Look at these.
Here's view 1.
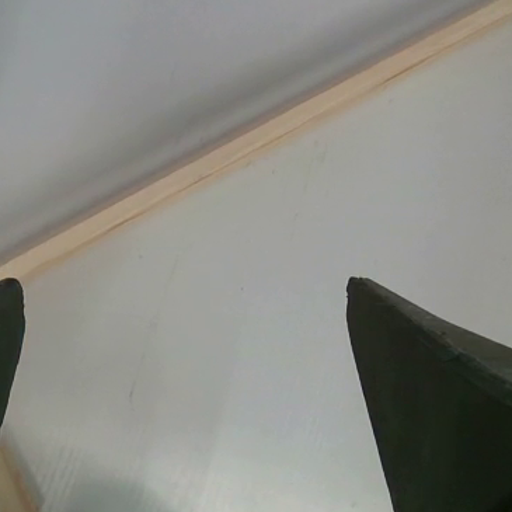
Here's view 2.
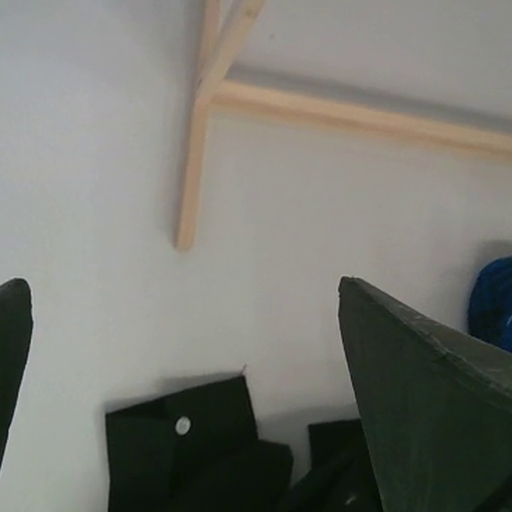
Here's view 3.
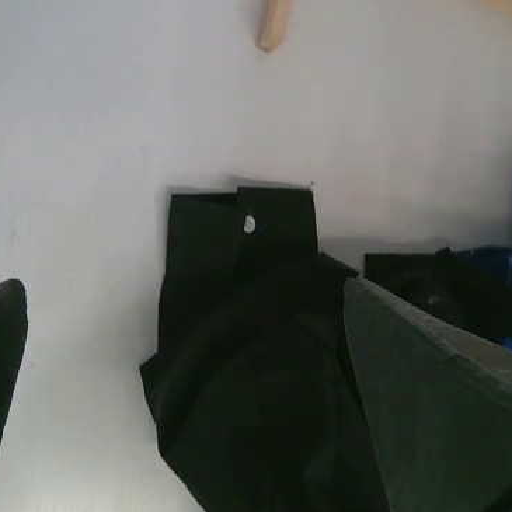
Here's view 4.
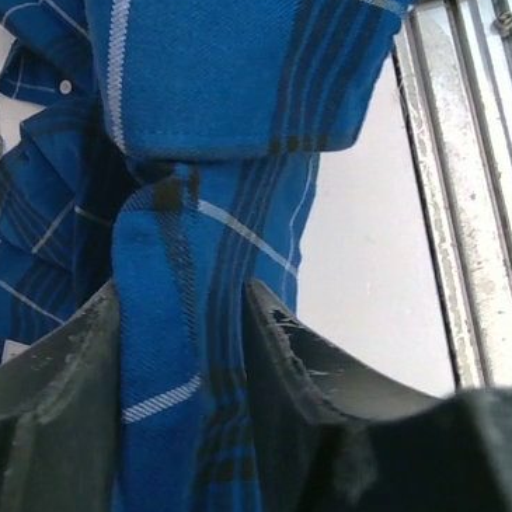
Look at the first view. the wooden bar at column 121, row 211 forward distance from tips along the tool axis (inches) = 5.4
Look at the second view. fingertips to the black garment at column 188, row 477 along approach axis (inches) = 1.4
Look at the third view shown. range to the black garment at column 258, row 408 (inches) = 11.5
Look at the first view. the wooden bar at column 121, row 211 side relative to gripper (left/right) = left
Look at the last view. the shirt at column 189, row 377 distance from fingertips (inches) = 1.1
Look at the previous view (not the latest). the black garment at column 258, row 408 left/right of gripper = right
